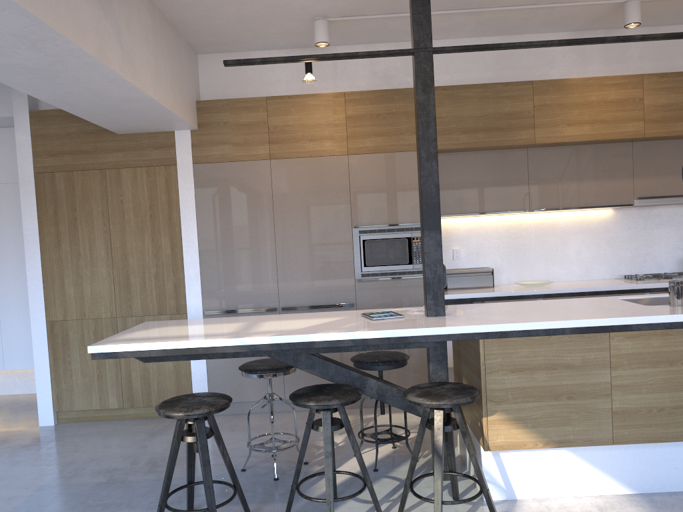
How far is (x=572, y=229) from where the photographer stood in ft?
16.9

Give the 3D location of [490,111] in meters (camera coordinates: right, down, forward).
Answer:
(1.14, -1.17, 4.52)

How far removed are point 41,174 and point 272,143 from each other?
1.82 meters

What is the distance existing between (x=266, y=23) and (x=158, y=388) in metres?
2.86

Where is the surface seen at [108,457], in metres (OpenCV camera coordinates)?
(-1.54, 1.27, 3.90)

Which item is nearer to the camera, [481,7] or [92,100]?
[92,100]

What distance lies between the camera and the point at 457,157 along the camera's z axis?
4.74m

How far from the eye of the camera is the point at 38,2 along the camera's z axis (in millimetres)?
2225

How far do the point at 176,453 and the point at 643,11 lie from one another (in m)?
4.29

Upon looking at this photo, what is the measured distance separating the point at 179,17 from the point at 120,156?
122 centimetres

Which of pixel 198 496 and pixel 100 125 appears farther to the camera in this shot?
pixel 100 125

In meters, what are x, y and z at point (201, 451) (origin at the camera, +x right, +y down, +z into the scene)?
(-0.64, 0.86, 2.71)

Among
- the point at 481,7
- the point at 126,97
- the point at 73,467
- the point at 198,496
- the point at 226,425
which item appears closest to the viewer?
the point at 198,496

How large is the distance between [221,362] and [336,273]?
1149 millimetres

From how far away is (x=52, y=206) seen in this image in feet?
15.1

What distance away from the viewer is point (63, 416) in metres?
4.74

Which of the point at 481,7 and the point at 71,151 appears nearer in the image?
the point at 481,7

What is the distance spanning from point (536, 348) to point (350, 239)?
6.68ft

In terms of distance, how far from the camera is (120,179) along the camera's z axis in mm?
4586

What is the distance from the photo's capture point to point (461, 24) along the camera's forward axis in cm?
433

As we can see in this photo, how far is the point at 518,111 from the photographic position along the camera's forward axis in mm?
4520

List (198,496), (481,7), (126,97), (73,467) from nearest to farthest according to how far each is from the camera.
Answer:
(198,496) → (126,97) → (73,467) → (481,7)

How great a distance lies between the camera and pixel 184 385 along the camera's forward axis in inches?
183
